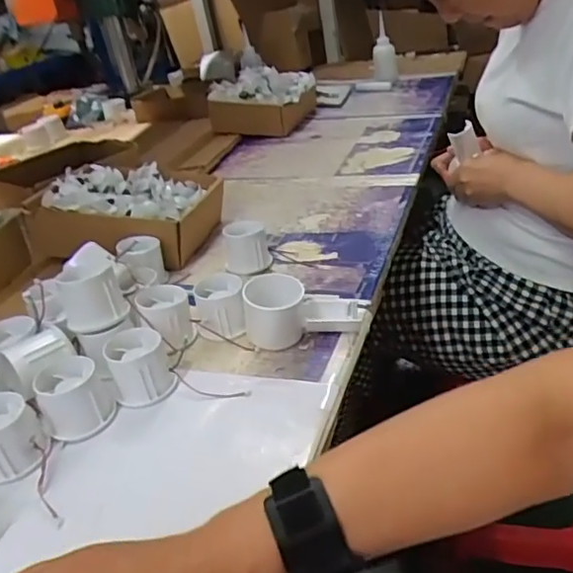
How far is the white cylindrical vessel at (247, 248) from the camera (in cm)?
71.0
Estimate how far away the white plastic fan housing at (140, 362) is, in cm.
52.3
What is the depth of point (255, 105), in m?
1.191
